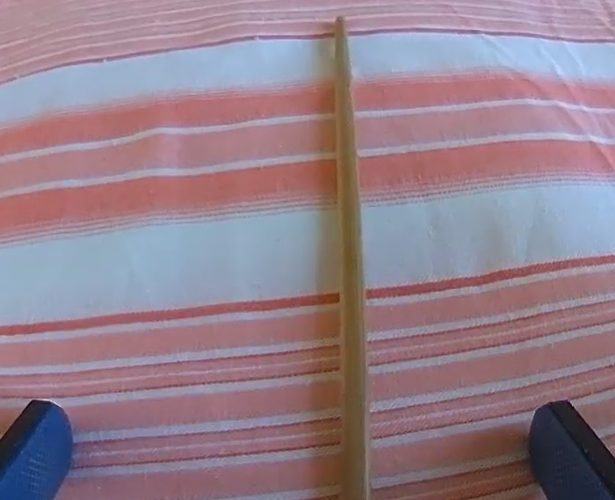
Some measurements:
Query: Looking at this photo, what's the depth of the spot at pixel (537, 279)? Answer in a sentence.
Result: The camera's distance to the spot at pixel (537, 279) comes out to 13.1 cm.
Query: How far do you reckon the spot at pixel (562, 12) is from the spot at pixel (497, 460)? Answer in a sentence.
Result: From the spot at pixel (562, 12) to the spot at pixel (497, 460) it is 20.3 cm.
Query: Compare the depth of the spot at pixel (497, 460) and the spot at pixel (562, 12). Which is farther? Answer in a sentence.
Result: As for the spot at pixel (497, 460) and the spot at pixel (562, 12), the farther away is the spot at pixel (562, 12).
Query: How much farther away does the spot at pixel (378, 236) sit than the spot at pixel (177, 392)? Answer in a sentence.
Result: The difference in camera distance, the spot at pixel (378, 236) minus the spot at pixel (177, 392), is 2.5 cm.
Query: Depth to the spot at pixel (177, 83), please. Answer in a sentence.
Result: Looking through the camera, the spot at pixel (177, 83) is about 17.5 cm away.
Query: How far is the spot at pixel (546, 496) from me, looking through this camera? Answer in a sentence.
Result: The spot at pixel (546, 496) sits 9.4 cm from the camera.
